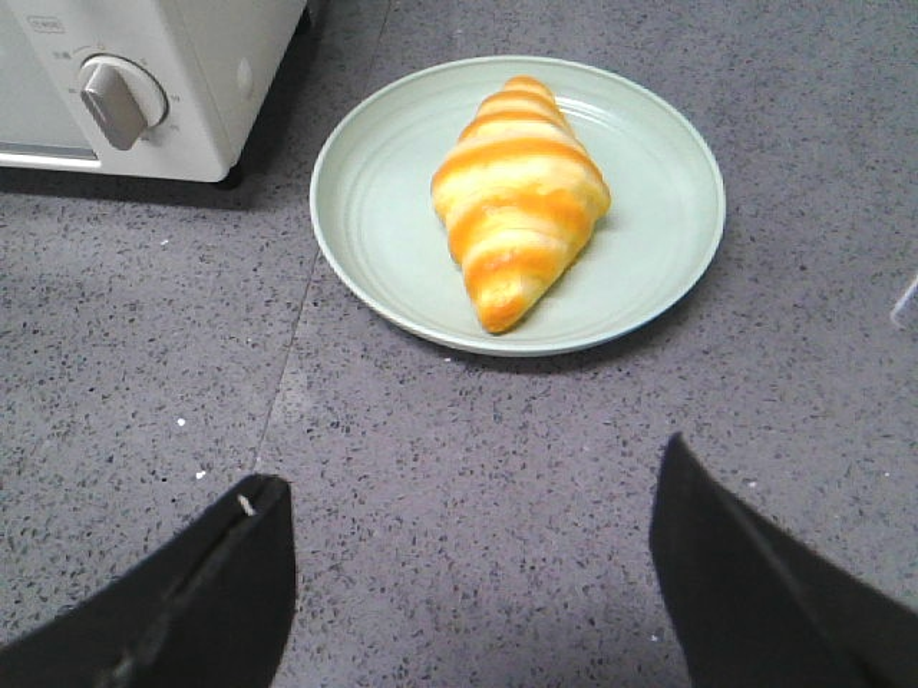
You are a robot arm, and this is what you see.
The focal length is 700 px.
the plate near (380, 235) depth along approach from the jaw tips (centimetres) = 24.9
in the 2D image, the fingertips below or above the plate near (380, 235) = below
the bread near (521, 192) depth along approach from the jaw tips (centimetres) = 21.4
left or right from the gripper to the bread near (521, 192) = right
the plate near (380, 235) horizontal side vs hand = left
